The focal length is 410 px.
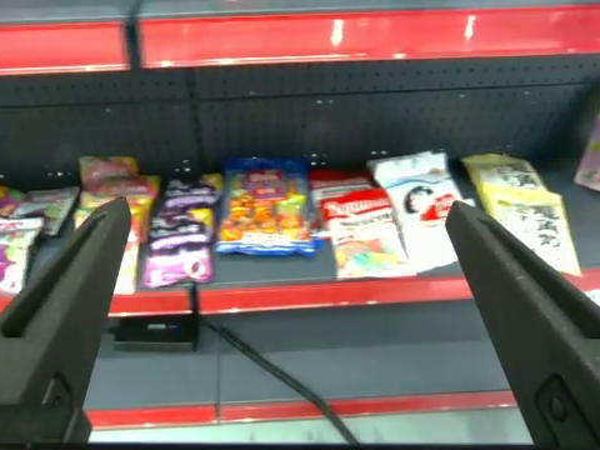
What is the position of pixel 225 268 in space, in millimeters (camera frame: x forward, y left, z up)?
(667, 122, -71)

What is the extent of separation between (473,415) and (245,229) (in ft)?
2.456

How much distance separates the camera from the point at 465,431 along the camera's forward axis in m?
0.992

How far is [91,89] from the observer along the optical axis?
26.91 inches

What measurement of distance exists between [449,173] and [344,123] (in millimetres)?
246

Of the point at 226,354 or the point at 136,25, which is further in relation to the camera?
the point at 226,354

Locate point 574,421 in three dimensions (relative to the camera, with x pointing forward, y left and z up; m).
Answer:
(0.079, -0.049, -0.036)

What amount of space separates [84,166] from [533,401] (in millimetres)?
862

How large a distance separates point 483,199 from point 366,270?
29.2cm

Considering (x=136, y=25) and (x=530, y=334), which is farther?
(x=136, y=25)

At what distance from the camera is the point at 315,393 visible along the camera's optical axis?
0.933 m

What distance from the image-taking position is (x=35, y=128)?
0.722 metres

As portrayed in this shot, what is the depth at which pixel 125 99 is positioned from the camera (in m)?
0.705

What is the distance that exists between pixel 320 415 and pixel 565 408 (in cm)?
95.7

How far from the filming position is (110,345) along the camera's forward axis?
0.953 m

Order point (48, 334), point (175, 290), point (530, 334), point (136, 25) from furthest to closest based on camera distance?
1. point (175, 290)
2. point (136, 25)
3. point (530, 334)
4. point (48, 334)

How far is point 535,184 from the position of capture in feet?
2.750

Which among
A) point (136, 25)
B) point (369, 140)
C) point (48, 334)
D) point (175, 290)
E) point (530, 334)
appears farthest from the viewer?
point (369, 140)

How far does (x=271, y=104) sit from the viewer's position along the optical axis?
750 millimetres

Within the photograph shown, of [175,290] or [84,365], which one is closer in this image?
[84,365]

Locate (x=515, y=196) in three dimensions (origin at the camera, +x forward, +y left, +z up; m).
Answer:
(0.807, -0.398, 0.052)

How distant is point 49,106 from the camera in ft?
2.282

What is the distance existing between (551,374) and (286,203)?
66.2 cm
